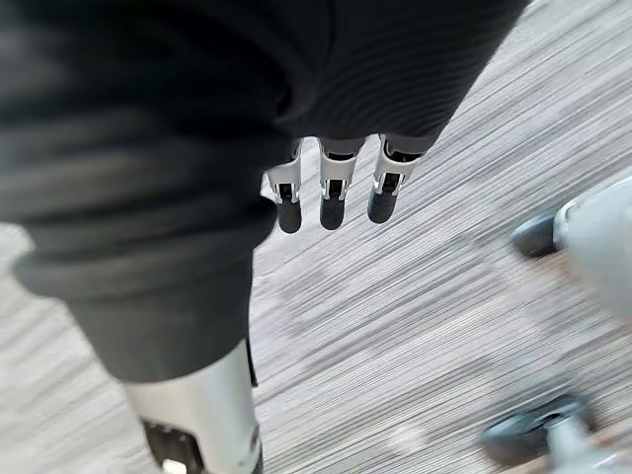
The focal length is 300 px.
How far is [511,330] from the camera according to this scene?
1.592 ft

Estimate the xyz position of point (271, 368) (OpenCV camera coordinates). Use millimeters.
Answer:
(-73, 237, 598)

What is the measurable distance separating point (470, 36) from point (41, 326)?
3.508 feet

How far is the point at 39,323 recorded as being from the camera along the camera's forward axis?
79.7 cm

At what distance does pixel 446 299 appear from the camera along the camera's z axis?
0.517 metres

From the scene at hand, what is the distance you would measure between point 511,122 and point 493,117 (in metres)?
0.029

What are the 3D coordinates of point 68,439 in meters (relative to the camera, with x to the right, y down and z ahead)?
(-0.598, 0.476, 0.744)

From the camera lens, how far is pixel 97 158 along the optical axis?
0.043 meters

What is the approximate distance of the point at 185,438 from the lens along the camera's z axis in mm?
68

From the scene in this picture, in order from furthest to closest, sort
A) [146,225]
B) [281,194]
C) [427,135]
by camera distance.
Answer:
[281,194], [427,135], [146,225]

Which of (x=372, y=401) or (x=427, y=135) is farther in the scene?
(x=372, y=401)

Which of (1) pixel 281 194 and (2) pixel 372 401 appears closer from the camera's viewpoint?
(1) pixel 281 194

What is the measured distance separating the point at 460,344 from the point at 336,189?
0.459m

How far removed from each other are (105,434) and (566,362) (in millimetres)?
948

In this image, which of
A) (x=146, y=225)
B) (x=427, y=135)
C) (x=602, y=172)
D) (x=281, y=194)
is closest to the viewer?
(x=146, y=225)

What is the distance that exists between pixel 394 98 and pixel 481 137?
54.1cm

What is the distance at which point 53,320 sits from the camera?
2.561ft

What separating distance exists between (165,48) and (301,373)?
604 mm

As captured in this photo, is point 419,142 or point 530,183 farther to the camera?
point 530,183

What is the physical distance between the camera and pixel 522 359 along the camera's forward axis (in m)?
0.477

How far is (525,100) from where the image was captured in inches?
19.60

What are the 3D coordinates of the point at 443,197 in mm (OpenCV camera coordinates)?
(239, -92, 527)

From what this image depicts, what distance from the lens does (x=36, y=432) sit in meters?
0.781
